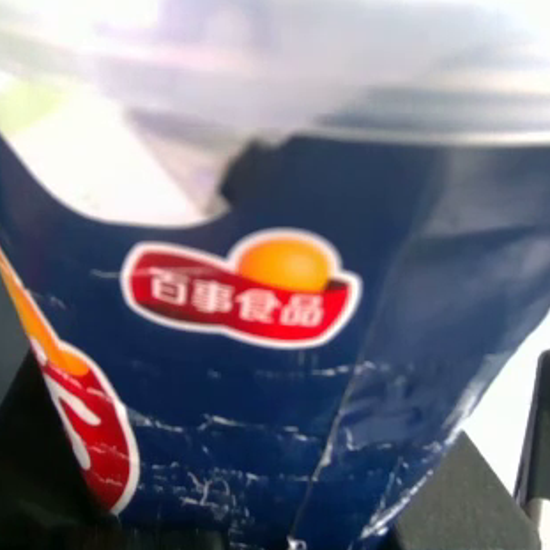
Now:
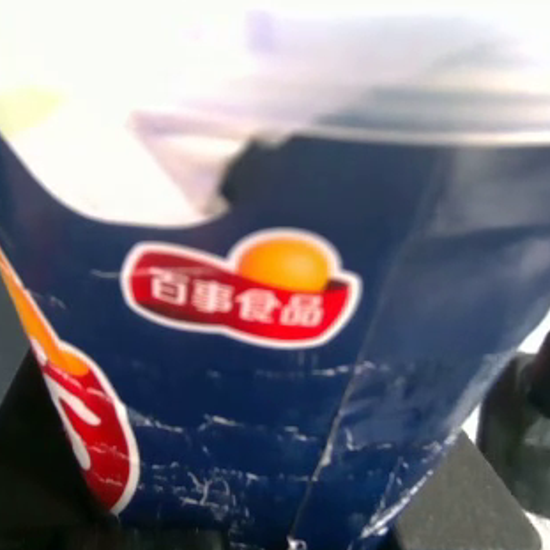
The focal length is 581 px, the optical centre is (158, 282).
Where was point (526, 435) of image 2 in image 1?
out of view
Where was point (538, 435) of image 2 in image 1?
out of view
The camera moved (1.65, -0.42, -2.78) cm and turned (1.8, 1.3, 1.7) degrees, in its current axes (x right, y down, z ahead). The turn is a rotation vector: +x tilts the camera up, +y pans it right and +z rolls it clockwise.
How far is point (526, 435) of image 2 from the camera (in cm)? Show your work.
In image 1: out of view, so can't triangulate
Depth by eye ≈ 47.5 cm
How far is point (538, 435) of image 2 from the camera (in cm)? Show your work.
In image 1: out of view, so can't triangulate
Depth by eye ≈ 47.5 cm
